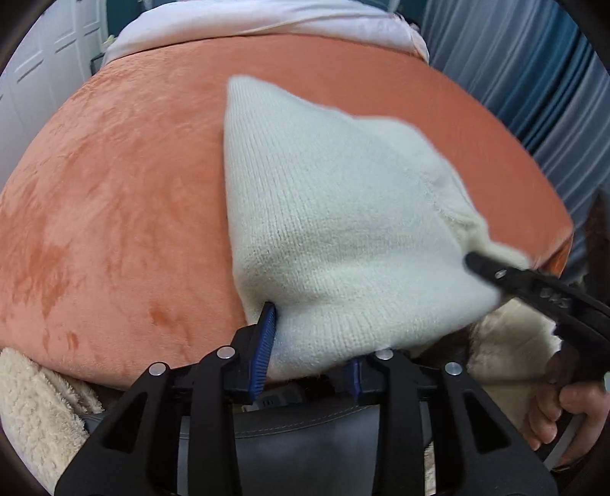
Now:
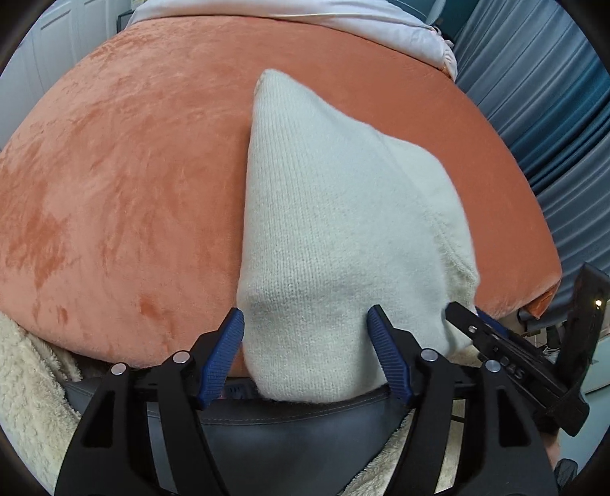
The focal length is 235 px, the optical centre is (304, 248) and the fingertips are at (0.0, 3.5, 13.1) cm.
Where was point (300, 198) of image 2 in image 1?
[278, 174]
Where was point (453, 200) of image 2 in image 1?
[437, 160]
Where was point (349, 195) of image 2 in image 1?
[327, 166]
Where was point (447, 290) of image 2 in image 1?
[458, 244]
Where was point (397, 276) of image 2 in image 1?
[395, 232]
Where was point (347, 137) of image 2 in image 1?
[317, 120]
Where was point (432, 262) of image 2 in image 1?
[431, 218]
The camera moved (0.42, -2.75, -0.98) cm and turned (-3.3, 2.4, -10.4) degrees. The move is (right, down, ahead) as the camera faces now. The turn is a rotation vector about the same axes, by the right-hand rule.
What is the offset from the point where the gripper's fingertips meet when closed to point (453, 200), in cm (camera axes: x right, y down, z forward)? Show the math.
Match in image 1: (437, 160)
Lens distortion: too large to triangulate
Estimated depth ≈ 22.8 cm
Right of the camera ≈ 17.2 cm
Down from the camera ≈ -5.6 cm
Offset = (right, down, depth) − fingertips = (17.2, -5.6, 22.8) − (0.0, 3.5, 13.1) = (17.2, -9.1, 9.7) cm
Between the fingers? no
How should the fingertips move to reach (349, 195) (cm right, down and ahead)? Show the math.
Match in image 1: (327, 166)
Lens distortion: too large to triangulate
Estimated depth ≈ 15.6 cm
Right of the camera = (x − centre x) × depth / focal length = (349 − 304) × 15.6 / 235 = 3.0 cm
Down from the camera = (y − centre y) × depth / focal length = (195 − 248) × 15.6 / 235 = -3.5 cm
Offset = (right, down, depth) − fingertips = (3.0, -3.5, 15.6) − (0.0, 3.5, 13.1) = (3.0, -7.0, 2.5) cm
Between the fingers? no
